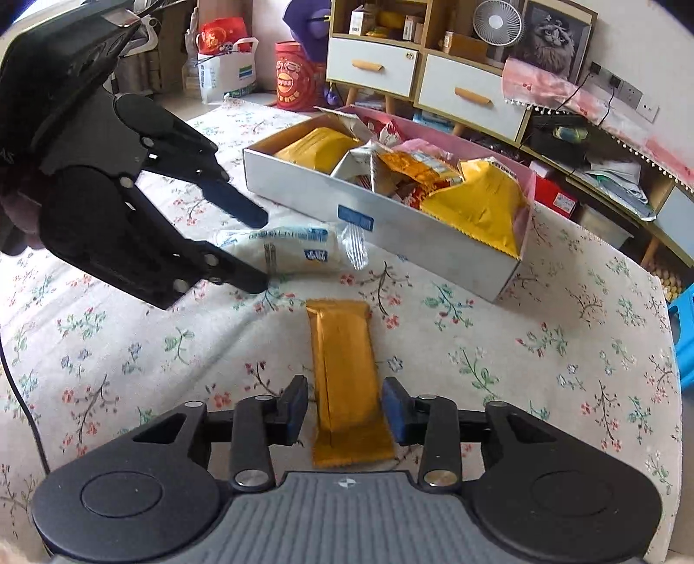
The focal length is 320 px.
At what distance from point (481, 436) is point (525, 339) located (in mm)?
158

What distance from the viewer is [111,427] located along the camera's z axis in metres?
0.143

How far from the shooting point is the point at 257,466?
60 mm

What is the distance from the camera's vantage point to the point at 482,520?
1.66 inches

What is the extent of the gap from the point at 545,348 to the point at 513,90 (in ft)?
3.069

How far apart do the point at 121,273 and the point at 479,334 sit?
0.703ft

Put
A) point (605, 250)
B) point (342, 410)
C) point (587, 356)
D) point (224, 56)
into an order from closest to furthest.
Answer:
point (342, 410) → point (587, 356) → point (605, 250) → point (224, 56)

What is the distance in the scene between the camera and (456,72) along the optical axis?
2.603 feet

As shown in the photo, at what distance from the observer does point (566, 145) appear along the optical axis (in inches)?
28.96

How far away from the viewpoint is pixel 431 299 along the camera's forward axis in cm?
22.6

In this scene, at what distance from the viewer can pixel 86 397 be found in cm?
15.1

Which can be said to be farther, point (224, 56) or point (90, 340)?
point (224, 56)

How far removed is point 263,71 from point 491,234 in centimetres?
183.9

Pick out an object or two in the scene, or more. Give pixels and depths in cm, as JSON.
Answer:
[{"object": "red tin", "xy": [295, 80], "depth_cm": 117.4}, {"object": "golden wrapped bar", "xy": [347, 382], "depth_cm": 15.2}, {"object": "floral tablecloth", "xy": [130, 347], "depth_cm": 17.9}, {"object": "snack box", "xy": [304, 182], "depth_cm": 24.9}]

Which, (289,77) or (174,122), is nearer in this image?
(174,122)

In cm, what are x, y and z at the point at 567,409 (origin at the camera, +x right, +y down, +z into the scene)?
(15.1, 7.1, 17.8)

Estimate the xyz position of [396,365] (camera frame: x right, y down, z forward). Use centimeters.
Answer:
(2.8, 3.5, 19.0)

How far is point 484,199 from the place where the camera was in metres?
0.199
